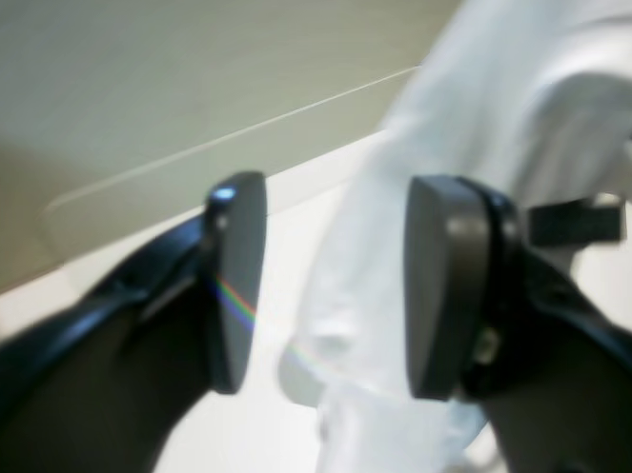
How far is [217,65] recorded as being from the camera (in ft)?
1.71

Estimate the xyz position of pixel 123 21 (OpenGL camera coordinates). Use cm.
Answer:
(-16.0, 18.0, -44.9)

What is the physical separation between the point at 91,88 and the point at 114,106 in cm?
2.7

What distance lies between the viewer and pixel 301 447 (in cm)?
50.0

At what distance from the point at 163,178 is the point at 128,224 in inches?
2.77

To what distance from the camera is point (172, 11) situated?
462mm

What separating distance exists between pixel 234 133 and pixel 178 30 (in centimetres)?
13.8

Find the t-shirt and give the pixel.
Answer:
(558,54)

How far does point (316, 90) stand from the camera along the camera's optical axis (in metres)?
0.60

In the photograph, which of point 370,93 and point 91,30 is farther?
point 370,93

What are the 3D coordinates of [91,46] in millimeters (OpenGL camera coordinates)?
(-188, 160, -452)

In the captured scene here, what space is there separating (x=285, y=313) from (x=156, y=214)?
0.19 metres

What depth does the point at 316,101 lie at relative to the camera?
0.62 meters

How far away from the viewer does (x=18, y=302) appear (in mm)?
584

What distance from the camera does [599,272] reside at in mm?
610

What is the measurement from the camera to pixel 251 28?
0.51m
